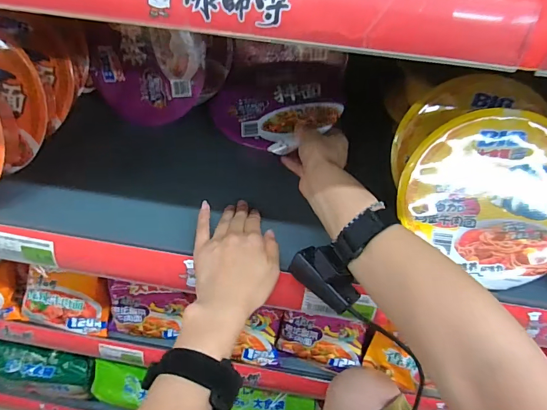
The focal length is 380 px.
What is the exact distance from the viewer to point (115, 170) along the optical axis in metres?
0.617

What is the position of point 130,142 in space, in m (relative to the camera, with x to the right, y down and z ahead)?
(-0.232, -0.102, 0.617)

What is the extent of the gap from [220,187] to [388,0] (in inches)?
18.65

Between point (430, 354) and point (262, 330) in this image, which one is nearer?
point (430, 354)

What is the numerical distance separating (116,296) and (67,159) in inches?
8.94

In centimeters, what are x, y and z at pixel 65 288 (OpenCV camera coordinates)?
(-34.1, 13.7, 62.4)

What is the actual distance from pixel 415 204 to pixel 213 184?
0.353 meters

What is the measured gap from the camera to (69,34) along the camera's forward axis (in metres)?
0.524

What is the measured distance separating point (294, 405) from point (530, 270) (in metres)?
0.513

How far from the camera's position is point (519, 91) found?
0.431 m

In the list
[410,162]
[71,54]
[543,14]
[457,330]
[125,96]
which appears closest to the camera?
[543,14]

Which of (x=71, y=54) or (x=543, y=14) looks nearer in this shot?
(x=543, y=14)

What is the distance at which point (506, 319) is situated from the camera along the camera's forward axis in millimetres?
255

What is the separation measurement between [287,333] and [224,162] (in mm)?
300

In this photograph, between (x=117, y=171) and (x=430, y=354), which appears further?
(x=117, y=171)

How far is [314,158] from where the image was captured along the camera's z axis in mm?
403

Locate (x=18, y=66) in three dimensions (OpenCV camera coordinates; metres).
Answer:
(-0.297, -0.161, 0.443)

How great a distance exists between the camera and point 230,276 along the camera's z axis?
0.358 metres

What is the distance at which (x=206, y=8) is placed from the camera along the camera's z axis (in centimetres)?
22.5

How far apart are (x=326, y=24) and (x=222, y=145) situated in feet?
1.417

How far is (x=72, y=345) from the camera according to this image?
2.177ft

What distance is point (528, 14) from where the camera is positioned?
20.5 cm

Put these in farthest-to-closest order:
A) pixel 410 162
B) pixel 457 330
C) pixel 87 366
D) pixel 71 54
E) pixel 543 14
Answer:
pixel 87 366, pixel 71 54, pixel 410 162, pixel 457 330, pixel 543 14
